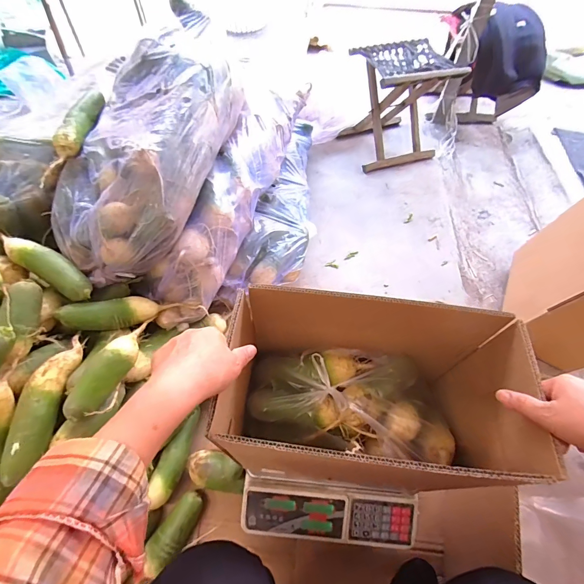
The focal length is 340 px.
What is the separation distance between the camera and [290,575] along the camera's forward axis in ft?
2.131

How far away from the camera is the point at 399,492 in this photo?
2.072 feet

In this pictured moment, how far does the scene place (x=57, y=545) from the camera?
200 millimetres

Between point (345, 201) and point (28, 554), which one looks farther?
point (345, 201)

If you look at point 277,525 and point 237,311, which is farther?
point 277,525

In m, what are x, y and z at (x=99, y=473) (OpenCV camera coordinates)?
(-0.130, 0.122, 0.231)

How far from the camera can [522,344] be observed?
40.5cm

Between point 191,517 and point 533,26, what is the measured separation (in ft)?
6.059

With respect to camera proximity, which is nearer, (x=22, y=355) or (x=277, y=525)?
(x=22, y=355)

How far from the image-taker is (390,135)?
1457 mm

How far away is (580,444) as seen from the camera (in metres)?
0.323

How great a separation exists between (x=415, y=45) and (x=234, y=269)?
40.33 inches

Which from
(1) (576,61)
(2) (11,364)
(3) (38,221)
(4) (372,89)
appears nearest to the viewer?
(2) (11,364)

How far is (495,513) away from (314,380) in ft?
1.445

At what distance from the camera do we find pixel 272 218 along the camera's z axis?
92.5 cm

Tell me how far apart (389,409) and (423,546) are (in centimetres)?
39.2

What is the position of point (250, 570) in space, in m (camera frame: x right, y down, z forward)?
(-0.039, 0.264, 0.323)

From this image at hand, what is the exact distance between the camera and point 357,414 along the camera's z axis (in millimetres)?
482

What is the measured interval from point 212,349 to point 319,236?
797mm

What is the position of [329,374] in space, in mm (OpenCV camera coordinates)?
(57, 125, 518)

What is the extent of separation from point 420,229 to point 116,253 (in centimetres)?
90.1

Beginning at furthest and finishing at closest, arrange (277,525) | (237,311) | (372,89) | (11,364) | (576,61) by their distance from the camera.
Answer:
1. (576,61)
2. (372,89)
3. (277,525)
4. (11,364)
5. (237,311)

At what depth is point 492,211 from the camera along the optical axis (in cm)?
122.9
